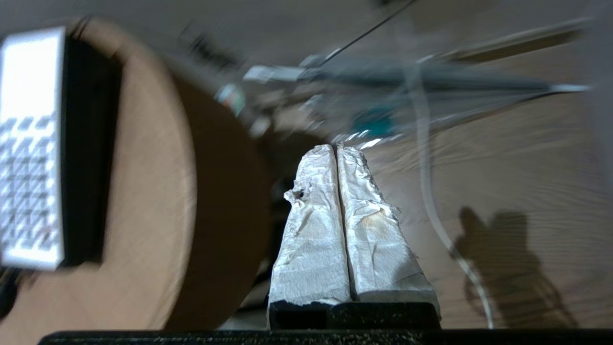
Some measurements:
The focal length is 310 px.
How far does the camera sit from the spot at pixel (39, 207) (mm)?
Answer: approximately 264 mm
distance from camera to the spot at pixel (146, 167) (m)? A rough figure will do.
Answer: approximately 0.28 m
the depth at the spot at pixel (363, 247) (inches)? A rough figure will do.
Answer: approximately 3 in
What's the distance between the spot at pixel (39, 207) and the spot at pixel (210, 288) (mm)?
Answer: approximately 165 mm
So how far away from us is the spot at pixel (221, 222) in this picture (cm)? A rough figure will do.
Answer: approximately 30 cm
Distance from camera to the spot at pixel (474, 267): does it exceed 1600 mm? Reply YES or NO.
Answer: NO
